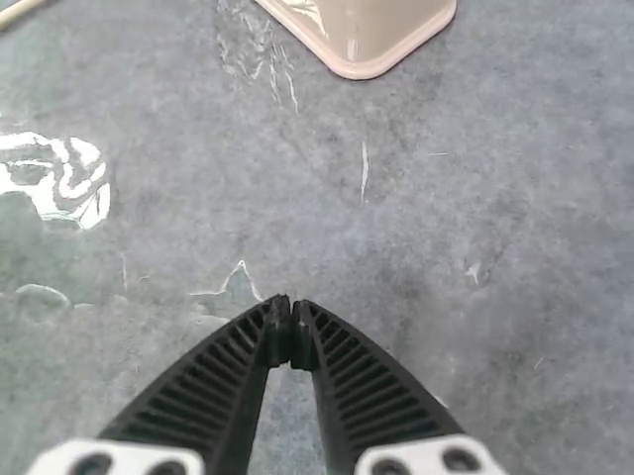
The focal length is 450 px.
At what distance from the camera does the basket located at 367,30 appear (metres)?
0.199 metres
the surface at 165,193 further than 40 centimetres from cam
No
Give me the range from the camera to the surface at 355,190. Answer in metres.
0.187 metres
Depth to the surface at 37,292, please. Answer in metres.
0.190 metres
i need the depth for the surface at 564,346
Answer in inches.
6.1 inches
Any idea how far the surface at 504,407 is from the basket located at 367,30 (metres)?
0.160 metres
